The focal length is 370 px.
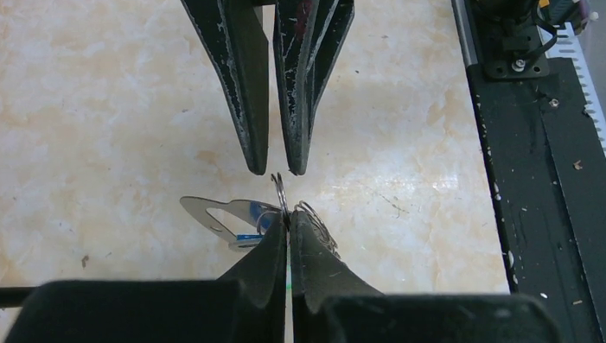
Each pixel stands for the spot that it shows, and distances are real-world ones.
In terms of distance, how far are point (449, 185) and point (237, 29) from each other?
301 mm

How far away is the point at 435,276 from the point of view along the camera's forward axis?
13.33 inches

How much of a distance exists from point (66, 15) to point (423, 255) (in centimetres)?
47.0

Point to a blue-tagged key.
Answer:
(247,241)

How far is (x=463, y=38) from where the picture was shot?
427 millimetres

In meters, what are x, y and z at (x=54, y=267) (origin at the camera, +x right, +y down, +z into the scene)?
(-0.224, 0.087, 0.327)

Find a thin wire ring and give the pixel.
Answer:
(279, 189)

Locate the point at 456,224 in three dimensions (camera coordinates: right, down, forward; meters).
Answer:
(0.144, 0.050, 0.355)

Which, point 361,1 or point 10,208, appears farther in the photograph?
point 361,1

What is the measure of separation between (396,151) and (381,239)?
3.59 inches

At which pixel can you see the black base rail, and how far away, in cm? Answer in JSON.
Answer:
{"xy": [541, 181], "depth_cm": 37.0}

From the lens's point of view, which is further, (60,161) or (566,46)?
(566,46)

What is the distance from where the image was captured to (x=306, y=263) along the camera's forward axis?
9.3cm

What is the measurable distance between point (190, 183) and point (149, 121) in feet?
0.272

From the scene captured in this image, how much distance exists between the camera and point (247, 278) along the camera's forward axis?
0.266ft

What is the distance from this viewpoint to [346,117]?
1.277 ft

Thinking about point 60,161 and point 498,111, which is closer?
point 60,161

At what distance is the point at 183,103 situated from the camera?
388 mm

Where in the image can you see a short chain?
(316, 224)

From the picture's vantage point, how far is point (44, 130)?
37.1cm

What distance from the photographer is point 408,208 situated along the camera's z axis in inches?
14.12
